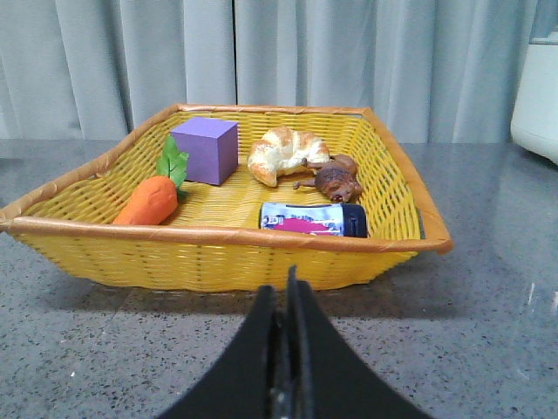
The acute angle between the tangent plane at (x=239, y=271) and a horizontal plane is 62 deg.
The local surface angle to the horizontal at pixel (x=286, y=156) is 70 deg.
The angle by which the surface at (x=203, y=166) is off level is 80 deg.
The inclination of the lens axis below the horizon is 22 deg.
